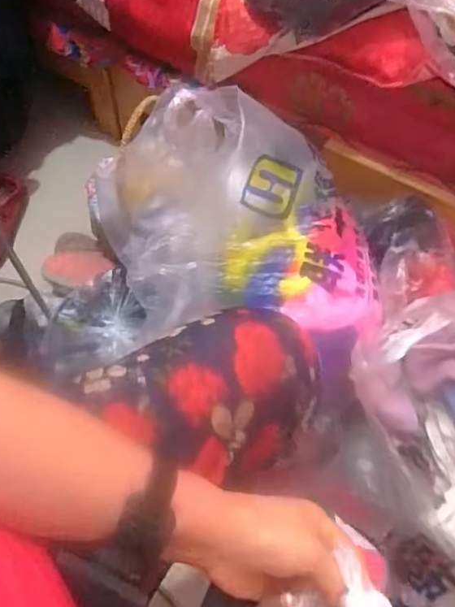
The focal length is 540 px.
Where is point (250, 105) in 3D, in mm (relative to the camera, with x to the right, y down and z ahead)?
(29, -253, 645)

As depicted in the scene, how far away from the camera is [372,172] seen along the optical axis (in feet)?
2.699

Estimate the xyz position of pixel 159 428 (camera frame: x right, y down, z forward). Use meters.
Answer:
(-0.055, 0.091, 0.452)

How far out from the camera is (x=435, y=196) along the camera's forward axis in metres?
0.793

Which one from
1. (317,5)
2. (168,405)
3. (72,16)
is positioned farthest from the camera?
(72,16)

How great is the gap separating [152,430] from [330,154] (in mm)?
550

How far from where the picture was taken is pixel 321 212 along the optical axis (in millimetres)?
694

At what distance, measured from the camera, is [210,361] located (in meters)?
0.468

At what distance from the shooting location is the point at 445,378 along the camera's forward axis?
2.152 feet

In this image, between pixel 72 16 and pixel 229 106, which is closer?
pixel 229 106

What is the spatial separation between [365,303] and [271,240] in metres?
0.133

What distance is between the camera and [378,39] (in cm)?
65.6

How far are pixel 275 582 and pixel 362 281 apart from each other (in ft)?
1.175

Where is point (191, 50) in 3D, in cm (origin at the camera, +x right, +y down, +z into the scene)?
(-5.8, -40.4, 78.9)

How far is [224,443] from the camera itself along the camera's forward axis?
46.1 cm

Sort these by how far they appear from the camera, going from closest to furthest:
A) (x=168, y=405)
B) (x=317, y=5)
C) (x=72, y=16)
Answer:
(x=168, y=405)
(x=317, y=5)
(x=72, y=16)

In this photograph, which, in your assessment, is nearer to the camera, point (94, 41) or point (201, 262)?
point (201, 262)

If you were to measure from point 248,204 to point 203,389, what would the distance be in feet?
0.952

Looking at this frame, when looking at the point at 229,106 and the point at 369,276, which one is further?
the point at 369,276

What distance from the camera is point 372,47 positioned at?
0.658 m

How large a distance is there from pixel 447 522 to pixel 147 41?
2.486 ft

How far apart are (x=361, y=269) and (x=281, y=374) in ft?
0.860

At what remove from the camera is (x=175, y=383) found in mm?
461
